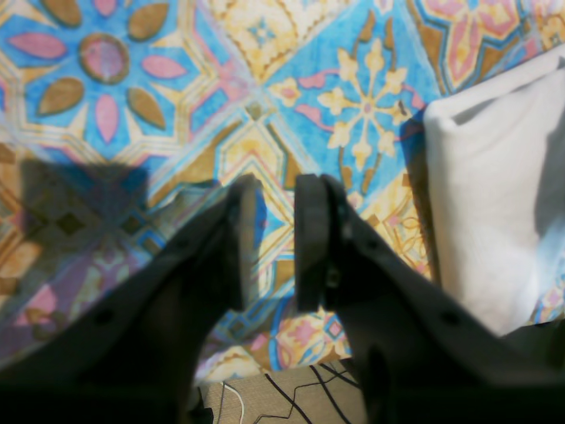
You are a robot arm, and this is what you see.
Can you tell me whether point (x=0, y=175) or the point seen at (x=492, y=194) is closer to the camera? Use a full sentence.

From the camera's viewpoint, the closer of point (x=0, y=175) and the point seen at (x=492, y=194) is point (x=0, y=175).

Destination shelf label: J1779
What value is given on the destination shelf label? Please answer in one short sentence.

The destination shelf label is J1779.

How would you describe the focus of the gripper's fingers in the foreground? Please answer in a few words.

Blurred and out of focus.

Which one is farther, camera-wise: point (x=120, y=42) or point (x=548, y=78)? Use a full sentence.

For point (x=120, y=42) versus point (x=548, y=78), the deeper object is point (x=548, y=78).

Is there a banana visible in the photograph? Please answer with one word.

No

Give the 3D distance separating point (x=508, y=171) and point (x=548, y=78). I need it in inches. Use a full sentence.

The real-world distance between point (x=508, y=171) and point (x=548, y=78) is approximately 2.8 in.

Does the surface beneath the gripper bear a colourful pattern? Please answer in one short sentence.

Yes, the surface bears a colourful pattern.

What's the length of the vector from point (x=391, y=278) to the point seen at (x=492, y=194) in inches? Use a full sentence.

The direct distance between point (x=391, y=278) and the point seen at (x=492, y=194) works out to 6.5 in.

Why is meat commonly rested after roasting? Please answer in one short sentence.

Resting helps the meat retain its juices when it is carved.

